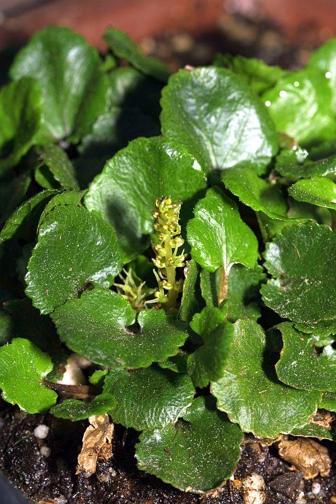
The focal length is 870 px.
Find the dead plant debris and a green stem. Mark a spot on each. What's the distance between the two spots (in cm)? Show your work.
Dead plant debris: at (96, 443), depth ≈ 22.2 cm
Green stem: at (170, 279), depth ≈ 22.6 cm
Gap in the image plane ≈ 4.6 cm
Depth gap = 22.6 − 22.2 = 0.4 cm
Straight-line distance = √(gap in the image plane² + depth gap²) = √(4.6² + 0.4²) = 4.6 cm
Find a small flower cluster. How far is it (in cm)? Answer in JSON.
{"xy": [168, 252], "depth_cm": 21.9}
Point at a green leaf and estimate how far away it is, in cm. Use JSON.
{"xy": [115, 332], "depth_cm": 21.3}
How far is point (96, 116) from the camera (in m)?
0.288
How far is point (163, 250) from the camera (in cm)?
21.6
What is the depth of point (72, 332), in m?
0.202
